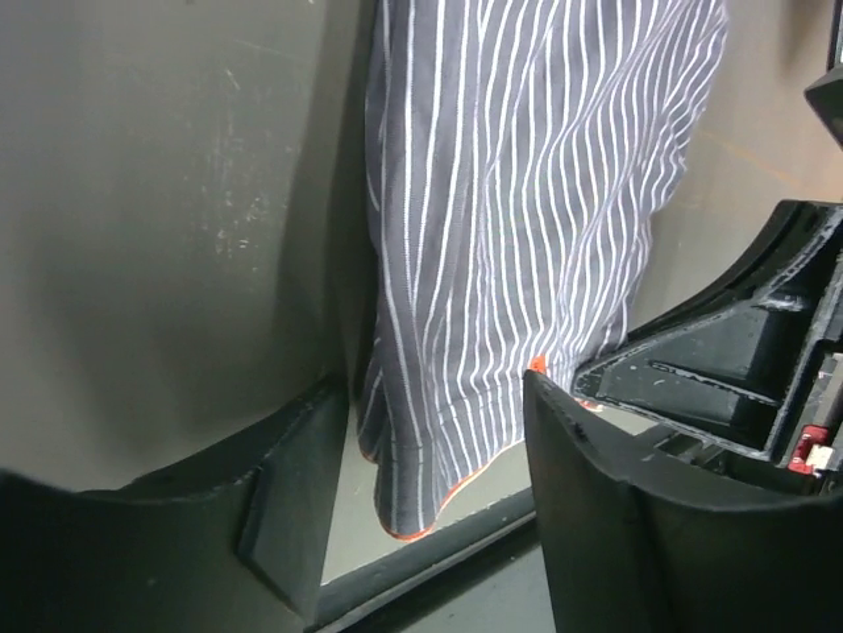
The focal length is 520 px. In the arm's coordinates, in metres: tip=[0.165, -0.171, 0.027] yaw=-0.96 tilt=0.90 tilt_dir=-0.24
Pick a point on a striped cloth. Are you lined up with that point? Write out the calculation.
Striped cloth: pixel (531, 121)
Spot straight below the gripper: (431, 383)
Gap right in the image ~ 0.045 m
Gap up in the image ~ 0.072 m
Image right, in the arm's axes = (cos(yaw), sin(yaw)) = (cos(-0.96), sin(-0.96)) = (0.574, -0.819)
Image up, in the arm's axes = (-sin(yaw), cos(yaw)) = (0.819, 0.574)
Move = gap right * image right + gap up * image up = 0.045 * (0.574, -0.819) + 0.072 * (0.819, 0.574) = (0.085, 0.004) m
New position = tip + move = (0.165, -0.171) + (0.085, 0.004) = (0.250, -0.167) m
Distance to move = sqrt(0.085**2 + 0.004**2) = 0.085 m
Lined up (within 0.02 m)? 0.085 >= 0.02, so no
